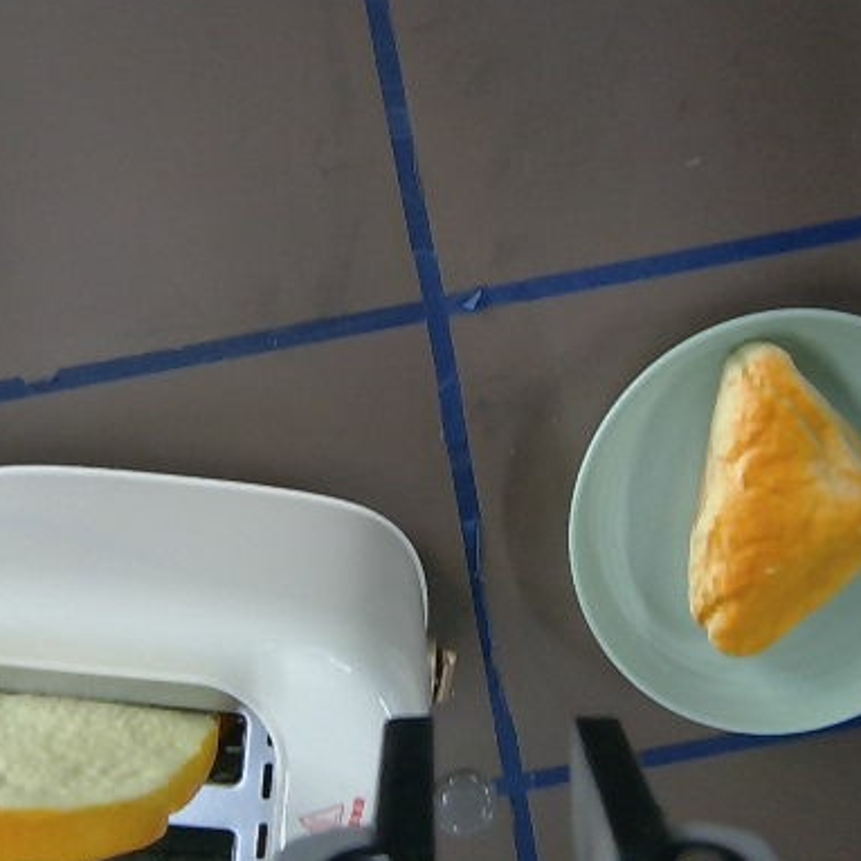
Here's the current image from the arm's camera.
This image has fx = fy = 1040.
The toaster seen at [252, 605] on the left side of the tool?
Yes
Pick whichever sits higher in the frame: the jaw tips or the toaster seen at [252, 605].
In the frame, the toaster seen at [252, 605] appears higher than the jaw tips.
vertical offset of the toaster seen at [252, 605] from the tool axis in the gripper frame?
The up/down move of the end effector in its own frame that lines it up with the toaster seen at [252, 605] is 25 millimeters down.
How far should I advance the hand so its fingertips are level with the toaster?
In the gripper's forward direction, the gap from the tips to the toaster measures 183 millimeters.
